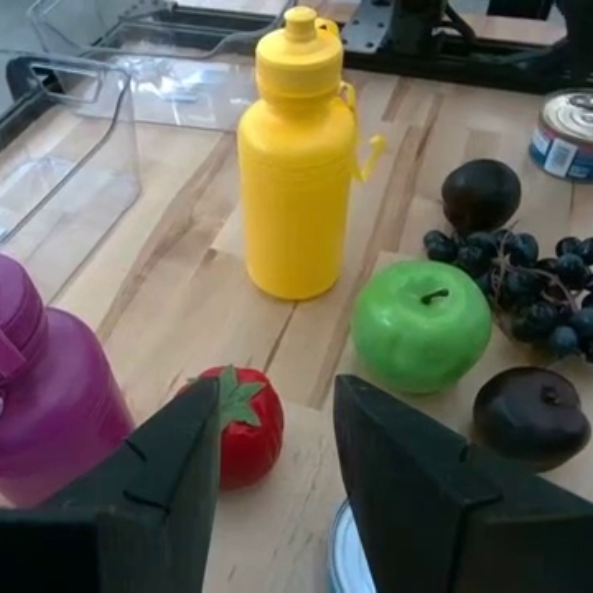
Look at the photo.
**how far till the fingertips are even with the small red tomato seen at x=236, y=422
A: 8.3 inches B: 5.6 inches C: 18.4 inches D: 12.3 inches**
B

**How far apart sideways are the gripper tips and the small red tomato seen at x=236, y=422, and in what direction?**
left 0.3 inches

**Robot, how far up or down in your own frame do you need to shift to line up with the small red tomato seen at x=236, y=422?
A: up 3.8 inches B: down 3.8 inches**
B

